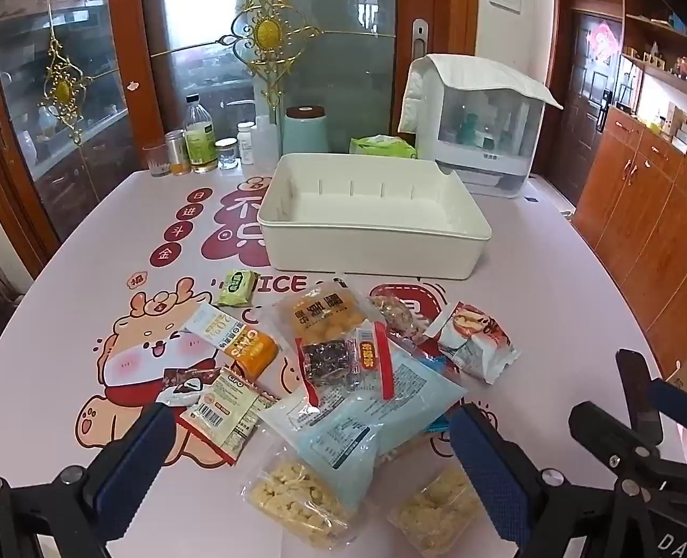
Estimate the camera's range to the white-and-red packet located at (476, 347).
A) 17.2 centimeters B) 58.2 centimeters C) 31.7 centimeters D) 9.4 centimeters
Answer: C
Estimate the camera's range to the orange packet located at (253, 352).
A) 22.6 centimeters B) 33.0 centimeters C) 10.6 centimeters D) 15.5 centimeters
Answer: B
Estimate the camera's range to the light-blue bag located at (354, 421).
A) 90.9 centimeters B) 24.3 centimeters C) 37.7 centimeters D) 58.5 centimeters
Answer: B
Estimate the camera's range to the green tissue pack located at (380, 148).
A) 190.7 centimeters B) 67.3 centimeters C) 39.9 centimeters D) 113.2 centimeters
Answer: B
